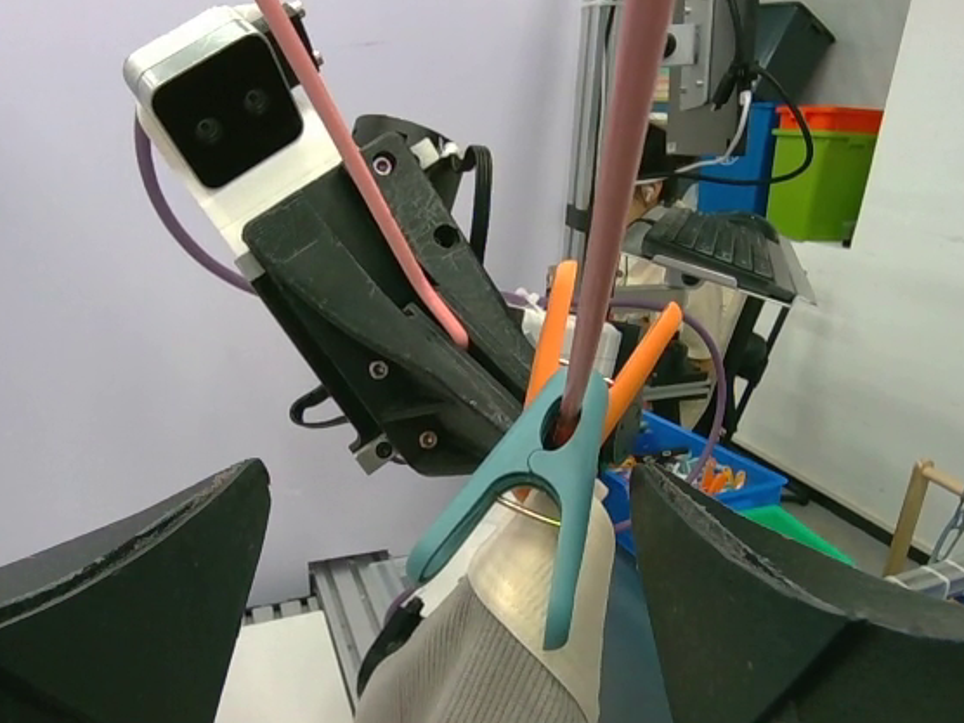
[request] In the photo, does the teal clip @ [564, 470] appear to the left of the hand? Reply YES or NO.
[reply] NO.
